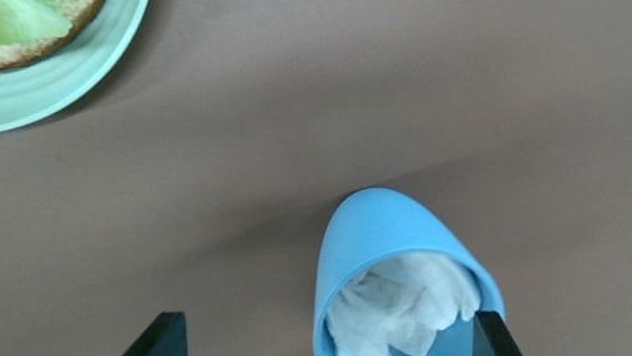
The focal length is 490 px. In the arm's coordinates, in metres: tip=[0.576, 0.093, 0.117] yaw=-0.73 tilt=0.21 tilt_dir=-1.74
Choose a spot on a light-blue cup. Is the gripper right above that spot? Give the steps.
Light-blue cup: at (378, 225)
Where the gripper would land: (327, 274)
Gap right in the picture ≈ 0.024 m
Gap up in the picture ≈ 0.007 m
Picture right, in the arm's axes = (cos(yaw), sin(yaw)) = (cos(-0.73), sin(-0.73)) = (0.745, -0.667)
Picture up, in the arm's axes = (-sin(yaw), cos(yaw)) = (0.667, 0.745)
Move = gap right * picture right + gap up * picture up = 0.024 * (0.745, -0.667) + 0.007 * (0.667, 0.745) = (0.023, -0.011) m
Goal = tip + move = (0.576, 0.093) + (0.023, -0.011) = (0.599, 0.082) m
Length of the move = sqrt(0.023^2 + (-0.011)^2) = 0.025 m
Lined up (within 0.02 m)? 0.025 >= 0.02, so no
